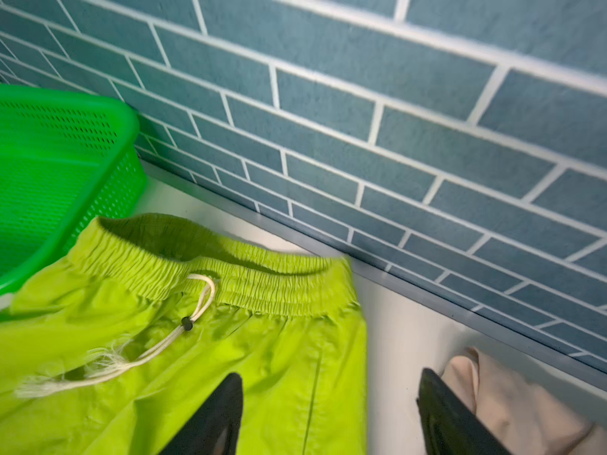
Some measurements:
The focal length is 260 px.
> If I'm looking through this camera, how far away is the spot at pixel 68,113? Measure in centimeters.
38.5 centimetres.
> Depth reading at the spot at pixel 428,327? Measure in centimeters.
30.4 centimetres.
> Between the spot at pixel 145,252 and the spot at pixel 459,203, which is further from where the shot was taken?
The spot at pixel 145,252.
> Could you estimate how far the spot at pixel 527,247 is from the camera? Measure in centimeters.
20.9 centimetres.
> Estimate the distance that separates the spot at pixel 513,235 and the spot at pixel 428,327. Measure in centimeters.
15.0 centimetres.
> Which would the camera see as farther away: the spot at pixel 513,235 or the spot at pixel 392,103?
The spot at pixel 513,235.
> Judging from the image, how far is the spot at pixel 68,113 from the spot at pixel 392,103? Measure in centimeters.
43.7 centimetres.
> Not the pixel distance, the real one: how far is the spot at pixel 459,203 from the spot at pixel 527,247? Measure in centimeters.
7.2 centimetres.
